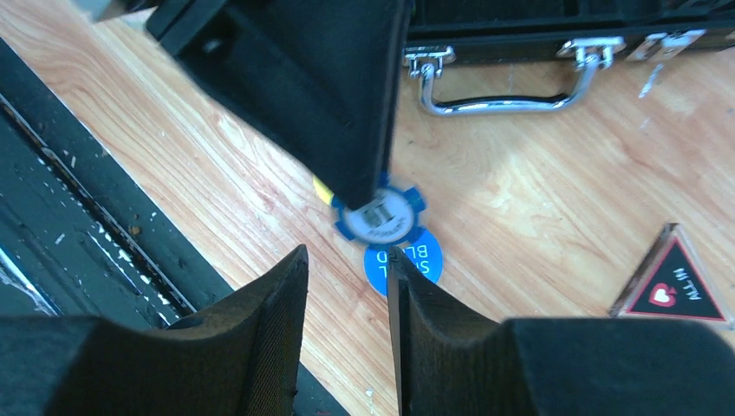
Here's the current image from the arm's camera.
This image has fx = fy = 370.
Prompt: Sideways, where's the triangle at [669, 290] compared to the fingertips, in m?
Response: 0.191 to the right

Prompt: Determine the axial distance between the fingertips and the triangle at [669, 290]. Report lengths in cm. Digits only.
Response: 2.5

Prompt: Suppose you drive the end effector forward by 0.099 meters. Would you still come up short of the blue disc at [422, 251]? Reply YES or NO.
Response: NO

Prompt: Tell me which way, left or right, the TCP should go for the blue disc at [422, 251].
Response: right

